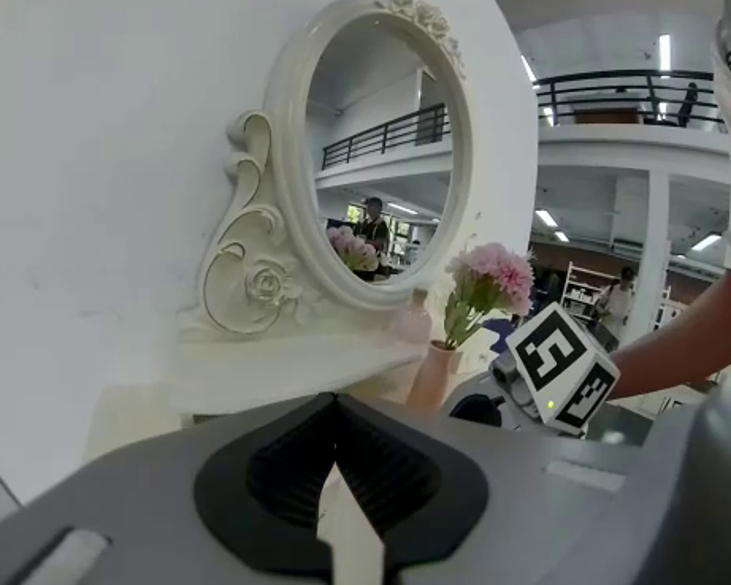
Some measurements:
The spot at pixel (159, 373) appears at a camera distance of 27.9cm.
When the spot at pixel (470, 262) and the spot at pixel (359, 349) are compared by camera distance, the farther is the spot at pixel (359, 349).
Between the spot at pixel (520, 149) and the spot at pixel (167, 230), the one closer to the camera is the spot at pixel (167, 230).
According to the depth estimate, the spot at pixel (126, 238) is 21.7cm from the camera.
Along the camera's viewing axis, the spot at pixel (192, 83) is 20.7cm out.
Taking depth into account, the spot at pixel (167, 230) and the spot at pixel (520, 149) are 116.9cm apart.
